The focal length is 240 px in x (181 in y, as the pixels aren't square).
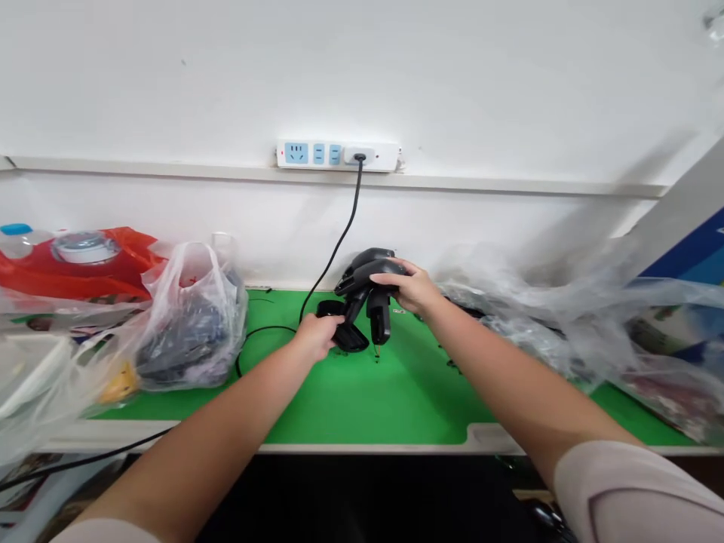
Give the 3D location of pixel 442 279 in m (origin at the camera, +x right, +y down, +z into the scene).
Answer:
(0.180, 0.025, 0.571)

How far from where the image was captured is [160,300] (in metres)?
0.287

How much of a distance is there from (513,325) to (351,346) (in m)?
0.297

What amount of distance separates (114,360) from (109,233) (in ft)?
0.852

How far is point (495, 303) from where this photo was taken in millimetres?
531

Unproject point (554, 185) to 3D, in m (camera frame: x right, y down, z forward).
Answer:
(0.342, -0.205, 0.479)

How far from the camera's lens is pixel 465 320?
344 millimetres

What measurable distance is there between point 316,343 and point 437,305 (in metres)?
0.192

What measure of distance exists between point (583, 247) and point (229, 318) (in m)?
0.702

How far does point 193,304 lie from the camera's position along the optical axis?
0.328m

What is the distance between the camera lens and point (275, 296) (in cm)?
53.4

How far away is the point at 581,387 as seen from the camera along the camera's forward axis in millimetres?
395

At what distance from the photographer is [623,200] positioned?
1.689 ft

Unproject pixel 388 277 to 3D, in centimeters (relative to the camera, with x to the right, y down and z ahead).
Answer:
(4.0, 1.3, 38.5)

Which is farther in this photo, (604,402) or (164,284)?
(604,402)

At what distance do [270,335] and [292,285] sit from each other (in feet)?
0.566

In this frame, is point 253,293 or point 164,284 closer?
point 164,284

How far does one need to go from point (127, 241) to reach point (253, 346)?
304mm

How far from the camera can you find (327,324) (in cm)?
37.0

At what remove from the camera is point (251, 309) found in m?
0.490
